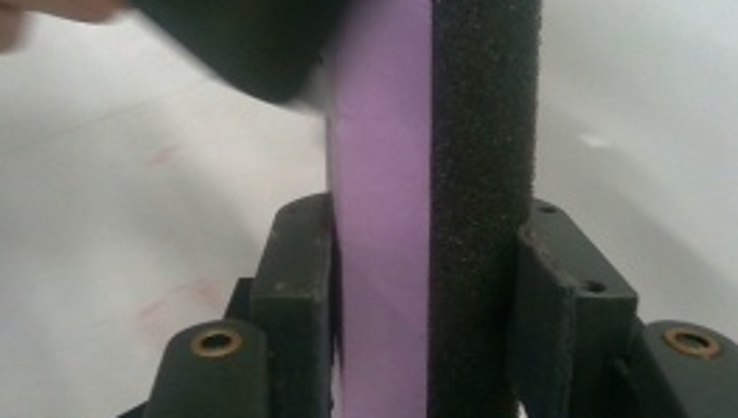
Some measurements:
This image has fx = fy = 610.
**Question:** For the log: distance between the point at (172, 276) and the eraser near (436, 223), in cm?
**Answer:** 16.5 centimetres

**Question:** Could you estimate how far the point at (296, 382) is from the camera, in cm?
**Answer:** 7.5 centimetres

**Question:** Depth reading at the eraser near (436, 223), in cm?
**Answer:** 8.5 centimetres

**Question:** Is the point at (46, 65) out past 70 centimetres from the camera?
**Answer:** no

